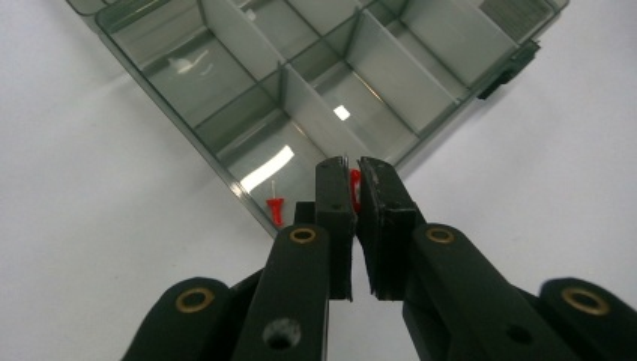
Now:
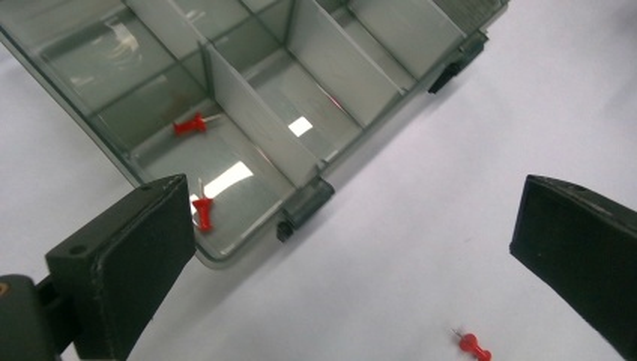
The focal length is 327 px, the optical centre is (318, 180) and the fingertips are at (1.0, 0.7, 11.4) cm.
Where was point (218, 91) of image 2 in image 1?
[288, 102]
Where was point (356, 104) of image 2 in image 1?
[410, 111]
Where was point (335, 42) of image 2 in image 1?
[395, 57]
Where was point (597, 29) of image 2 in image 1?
out of view
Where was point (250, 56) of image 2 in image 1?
[313, 69]
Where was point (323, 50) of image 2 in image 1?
[382, 63]
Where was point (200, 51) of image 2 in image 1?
[279, 71]
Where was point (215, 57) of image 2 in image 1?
[292, 75]
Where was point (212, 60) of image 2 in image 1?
[288, 78]
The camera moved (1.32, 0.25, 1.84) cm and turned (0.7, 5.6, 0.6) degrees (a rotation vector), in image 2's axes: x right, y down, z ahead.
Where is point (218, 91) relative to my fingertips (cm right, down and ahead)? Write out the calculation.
Match in image 1: (288, 102)
Lens distortion: small
With the camera's turn undone = (288, 102) rotated by (-0.7, -5.6, -0.6) degrees = (255, 106)
Disparity in x = 255 - 218 = 37 px
Pixels from centre = 255 - 318 = -63 px
Depth = (focal length · move right - pixels from centre · move ahead) / disparity = (327 · 1.32 - (-63) · 1.84) / 37 = (431.64 - (-115.92)) / 37 = 547.56 / 37 = 14.8 cm
Right of the camera = (x - centre x) · depth / focal length = (218 - 318) · 14.8 / 327 = -4.5 cm
Down from the camera = (y - centre y) · depth / focal length = (91 - 180) · 14.8 / 327 = -4.0 cm
From the fingertips = (right, down, depth) - fingertips = (-4.5, -4.0, 14.8) - (1.0, 0.7, 11.4) = (-5.5, -4.7, 3.4) cm
Between the fingers? no
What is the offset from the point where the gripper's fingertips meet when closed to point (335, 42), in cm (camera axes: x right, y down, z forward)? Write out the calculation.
Match in image 1: (395, 57)
Lens distortion: small
With the camera's turn undone = (395, 57) rotated by (-0.7, -5.6, -0.6) degrees = (360, 63)
Disparity in x = 360 - 335 = 25 px
Pixels from centre = 360 - 318 = 42 px
Depth = (focal length · move right - pixels from centre · move ahead) / disparity = (327 · 1.32 - 42 · 1.84) / 25 = (431.64 - 77.28) / 25 = 354.36 / 25 = 14.2 cm
Right of the camera = (x - centre x) · depth / focal length = (335 - 318) · 14.2 / 327 = 0.7 cm
Down from the camera = (y - centre y) · depth / focal length = (42 - 180) · 14.2 / 327 = -6.0 cm
From the fingertips = (right, down, depth) - fingertips = (0.7, -6.0, 14.2) - (1.0, 0.7, 11.4) = (-0.3, -6.7, 2.8) cm
Between the fingers? no
